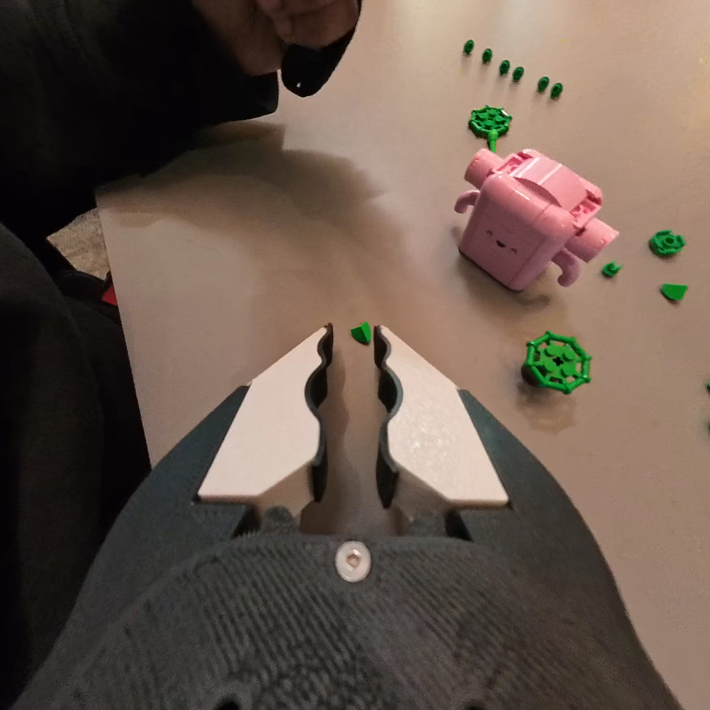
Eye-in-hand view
camera range to the green web wheel at (x=558, y=362) (inches)	5.5
measured depth of the table at (x=238, y=238) (inches)	7.7
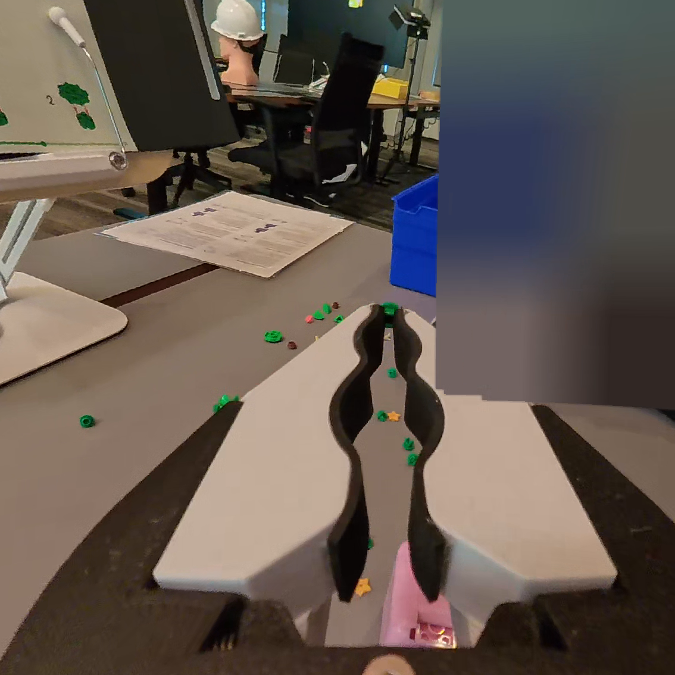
camera range to the white stand at (x=11, y=344) (inches)	15.4
measured depth of the printed sheet at (x=234, y=230) (inches)	26.8
